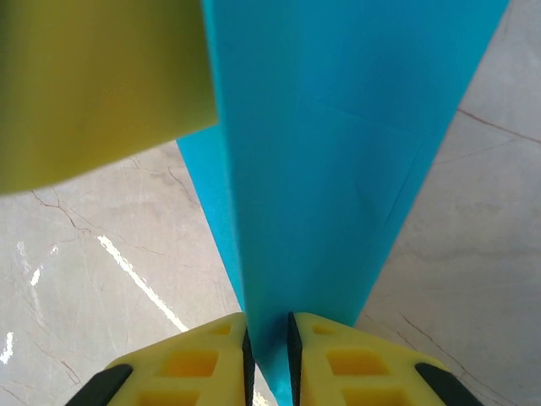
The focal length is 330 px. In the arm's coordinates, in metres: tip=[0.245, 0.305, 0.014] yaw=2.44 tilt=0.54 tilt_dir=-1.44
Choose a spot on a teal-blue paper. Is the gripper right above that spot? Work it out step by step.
Teal-blue paper: pixel (339, 93)
Going straight down, the gripper lands at: (272, 329)
Gap right in the picture ≈ 0.017 m
Gap up in the picture ≈ 0.064 m
Picture right, in the arm's axes = (cos(yaw), sin(yaw)) = (cos(2.44), sin(2.44)) = (-0.764, 0.645)
Picture up, in the arm's axes = (-sin(yaw), cos(yaw)) = (-0.645, -0.764)
Move = gap right * picture right + gap up * picture up = 0.017 * (-0.764, 0.645) + 0.064 * (-0.645, -0.764) = (-0.054, -0.038) m
New position = tip + move = (0.245, 0.305) + (-0.054, -0.038) = (0.191, 0.267) m
Distance to move = sqrt((-0.054)^2 + (-0.038)^2) = 0.066 m
Lined up (within 0.02 m)? 0.066 >= 0.02, so no
